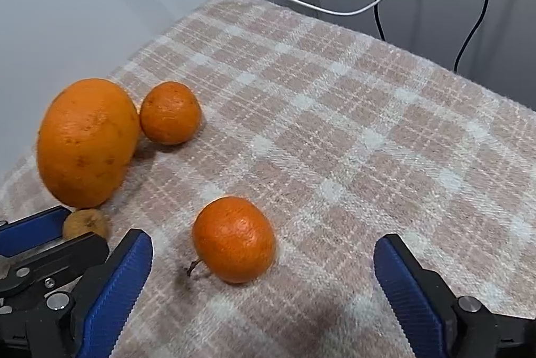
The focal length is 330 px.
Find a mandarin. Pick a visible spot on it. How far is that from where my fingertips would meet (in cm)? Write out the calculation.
Where the fingertips would meet: pixel (263, 238), depth ≈ 12.9 cm
Mandarin: pixel (234, 238), depth ≈ 12.3 cm
Forward = object depth − fingertip depth = 12.3 − 12.9 = -0.6 cm
Right of the fingertips ≈ -1.1 cm
Down from the fingertips ≈ -0.2 cm
Total distance = √(forward² + right² + down²) = √((-0.6)² + (-1.1)² + (-0.2)²) = 1.3 cm
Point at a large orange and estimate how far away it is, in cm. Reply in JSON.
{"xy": [87, 143], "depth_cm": 14.4}
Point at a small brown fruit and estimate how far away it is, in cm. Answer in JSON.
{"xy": [87, 222], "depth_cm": 15.8}
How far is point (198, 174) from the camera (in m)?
0.182
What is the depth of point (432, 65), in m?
0.190
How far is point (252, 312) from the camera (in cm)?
13.2
